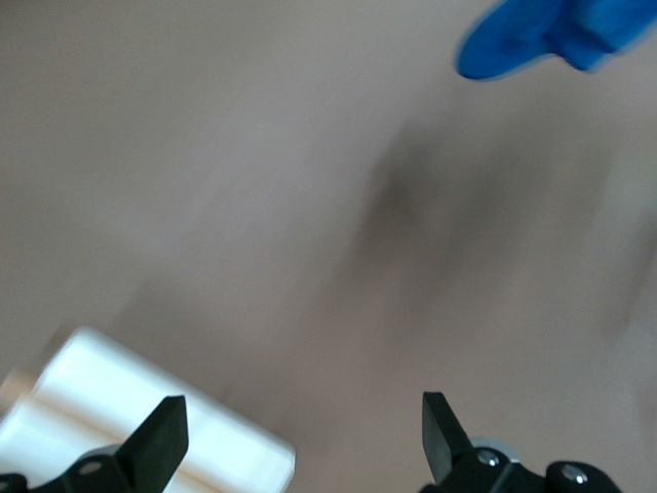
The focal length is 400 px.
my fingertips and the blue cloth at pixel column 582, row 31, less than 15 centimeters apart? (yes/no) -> no
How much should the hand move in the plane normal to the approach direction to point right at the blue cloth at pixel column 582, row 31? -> 18.9 centimeters right / 20.8 centimeters up
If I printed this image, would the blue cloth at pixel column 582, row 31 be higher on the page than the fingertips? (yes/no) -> yes
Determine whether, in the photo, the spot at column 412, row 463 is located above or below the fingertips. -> below
